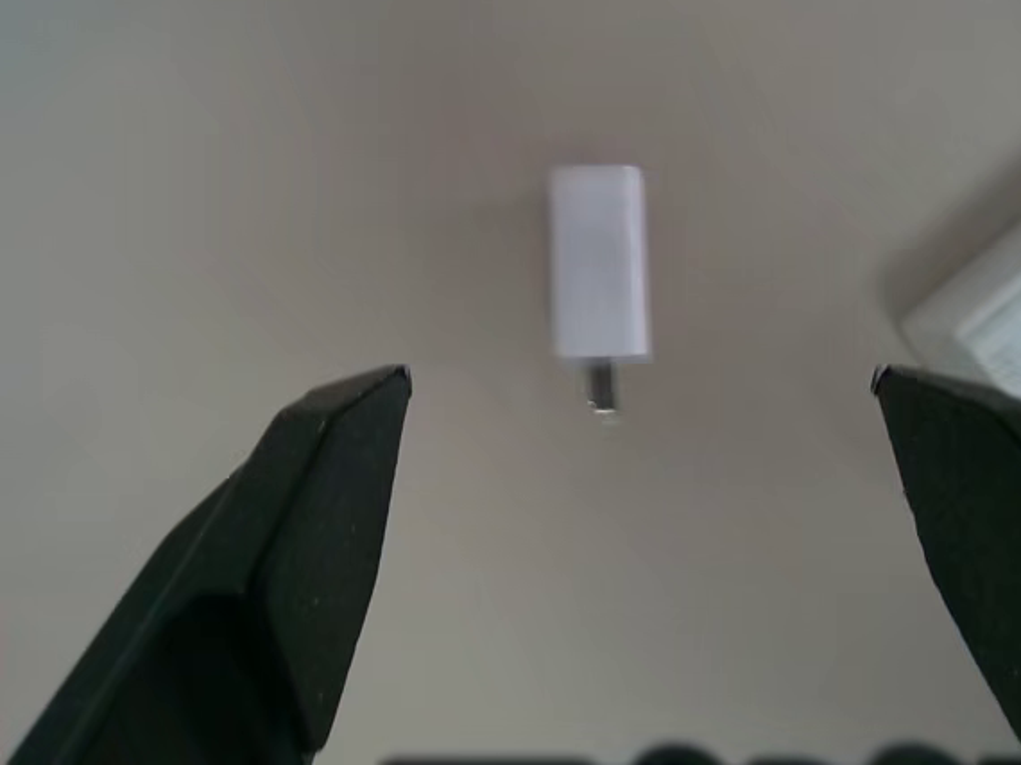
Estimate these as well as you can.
Input: What's the grasp width for the charger located at column 599, row 262?
Output: 24 mm
Input: Give the depth of the charger located at column 599, row 262 relative to the camera.
Output: 178 mm
Input: Need to know how long the charger located at column 599, row 262 is before moving on.
Output: 68 mm
